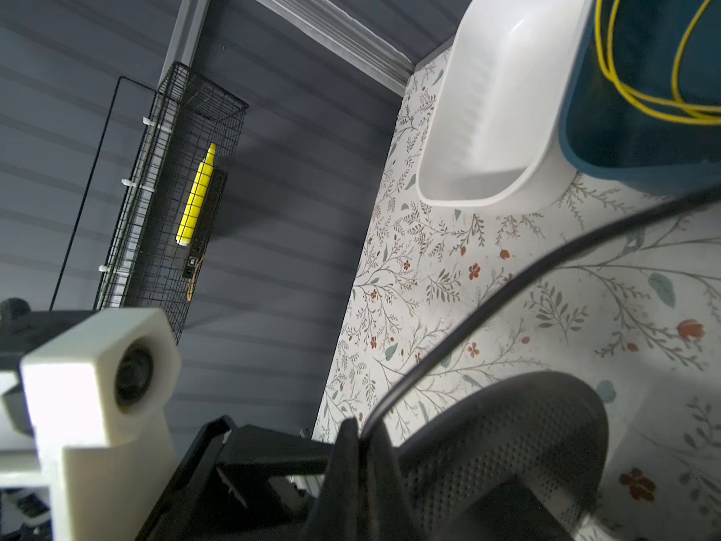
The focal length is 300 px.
How far is the spot at (550, 56) to the spot at (204, 233)? Give it in cm. -> They're about 43.4 centimetres apart.
Is the camera closer to the spot at (204, 233) than to the spot at (550, 56)? Yes or no? -> No.
Can you see whether the spot at (705, 423) or the spot at (401, 55) is farther from the camera? -> I'd go with the spot at (401, 55).
what's the real distance the spot at (158, 198) to the spot at (88, 48)
Give it in cm. -> That's roughly 20.9 centimetres.
Depth reading at the spot at (158, 198)? Give it in cm. -> Around 47.6 centimetres.
So which is further, the spot at (88, 48) or the spot at (618, 29)? -> The spot at (88, 48), by depth.
